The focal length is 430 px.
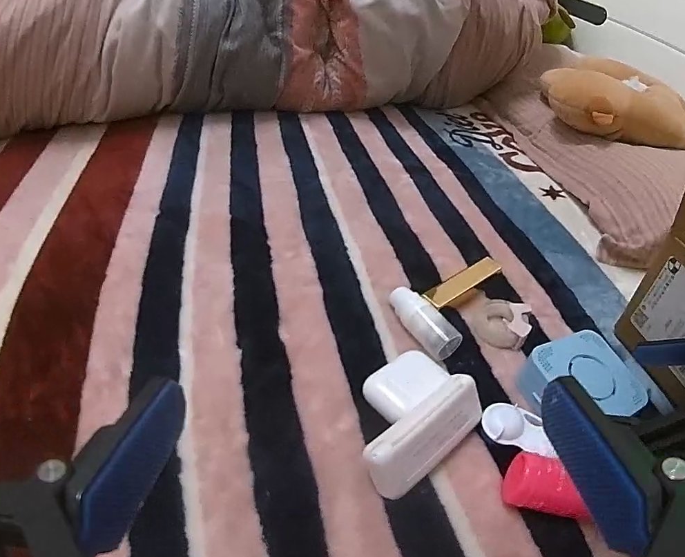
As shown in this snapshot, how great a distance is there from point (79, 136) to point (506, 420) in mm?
566

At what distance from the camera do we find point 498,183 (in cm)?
50.1

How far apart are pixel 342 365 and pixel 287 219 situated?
16.7cm

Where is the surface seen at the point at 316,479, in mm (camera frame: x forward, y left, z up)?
(209, 15, -108)

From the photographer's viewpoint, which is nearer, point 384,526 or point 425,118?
point 384,526

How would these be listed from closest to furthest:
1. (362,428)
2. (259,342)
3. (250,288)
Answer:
(362,428), (259,342), (250,288)

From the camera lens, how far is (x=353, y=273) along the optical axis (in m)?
0.34

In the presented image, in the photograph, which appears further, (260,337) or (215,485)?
(260,337)

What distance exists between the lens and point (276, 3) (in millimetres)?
462

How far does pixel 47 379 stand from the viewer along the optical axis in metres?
0.22

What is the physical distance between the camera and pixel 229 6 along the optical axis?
440 mm

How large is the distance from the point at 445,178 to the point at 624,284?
0.801ft

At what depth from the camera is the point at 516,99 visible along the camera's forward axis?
2.109ft

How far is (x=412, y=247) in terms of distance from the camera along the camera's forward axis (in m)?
0.38

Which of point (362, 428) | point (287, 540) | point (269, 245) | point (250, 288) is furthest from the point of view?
point (269, 245)

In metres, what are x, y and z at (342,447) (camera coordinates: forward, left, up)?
(0.225, 0.001, -0.095)

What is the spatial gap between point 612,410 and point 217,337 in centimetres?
26.5

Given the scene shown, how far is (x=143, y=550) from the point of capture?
15.9cm

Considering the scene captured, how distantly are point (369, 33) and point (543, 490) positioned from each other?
541 mm

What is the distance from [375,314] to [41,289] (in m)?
0.26

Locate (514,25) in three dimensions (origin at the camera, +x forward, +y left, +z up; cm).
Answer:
(53.8, -26.7, 39.4)

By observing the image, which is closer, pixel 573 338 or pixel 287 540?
pixel 287 540

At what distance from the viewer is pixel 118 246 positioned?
1.052 feet
